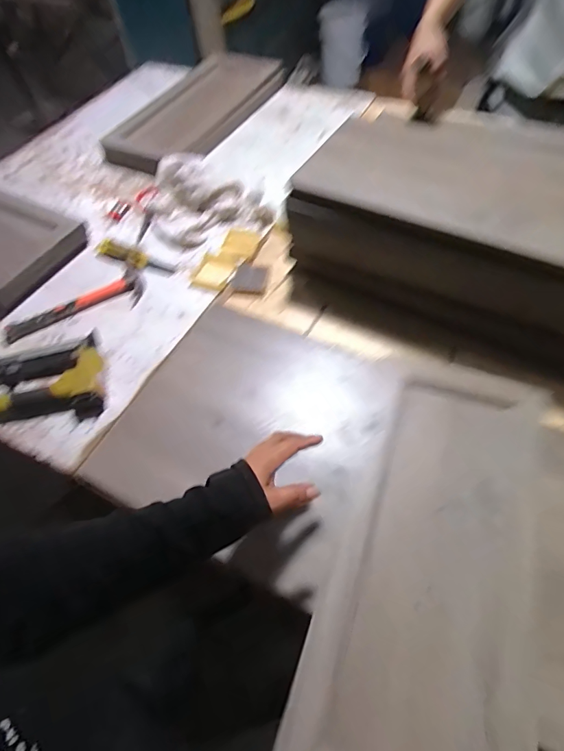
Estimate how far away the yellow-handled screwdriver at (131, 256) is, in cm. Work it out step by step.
Opposite edges: (99, 243), (174, 273)
Actual size parallel to the image plane ≈ 16.2 cm
Apparent size = √((174 - 99)² + (273 - 243)²) = 81 px
Focal length ≈ 410 px
Depth = focal length × actual size / apparent size = 410 × 16.2 / 81 = 82.0 cm
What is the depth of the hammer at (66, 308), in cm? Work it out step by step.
Opposite edges: (6, 345), (143, 281)
Actual size parallel to the image plane ≈ 27.5 cm
Apparent size = √((143 - 6)² + (345 - 281)²) = 151 px
Depth = focal length × actual size / apparent size = 410 × 27.5 / 151 = 74.7 cm
